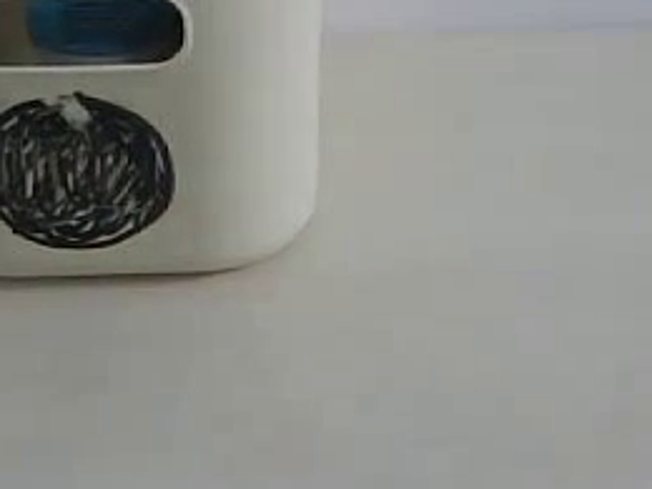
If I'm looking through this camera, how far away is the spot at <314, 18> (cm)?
About 46.5 centimeters
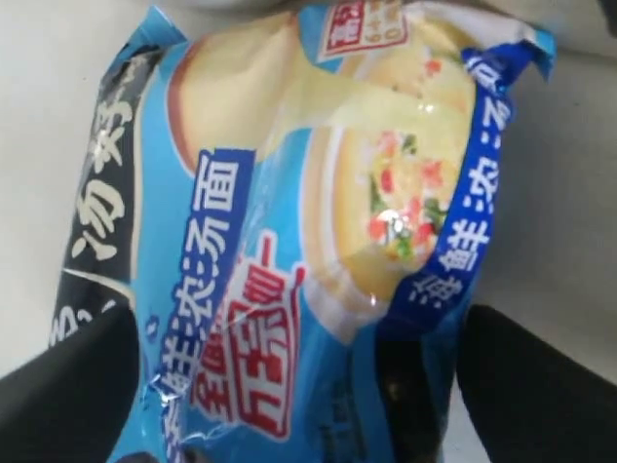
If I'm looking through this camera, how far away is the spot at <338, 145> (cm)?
About 8.8 centimeters
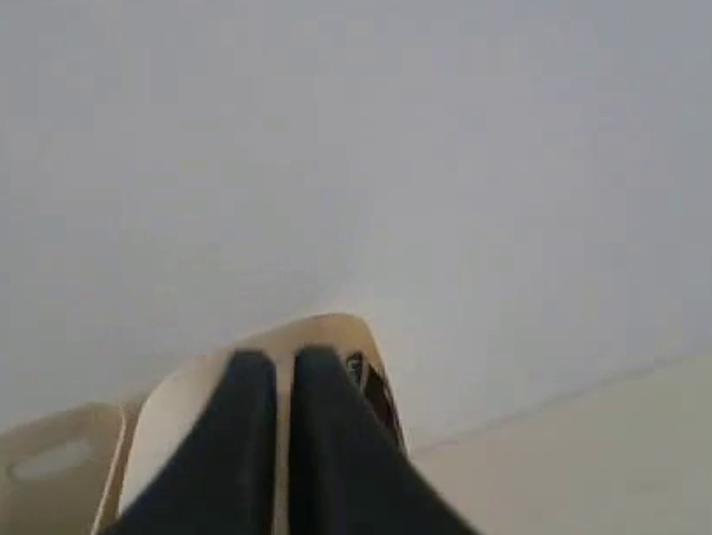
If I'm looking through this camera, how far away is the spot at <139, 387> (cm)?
About 67.4 centimeters
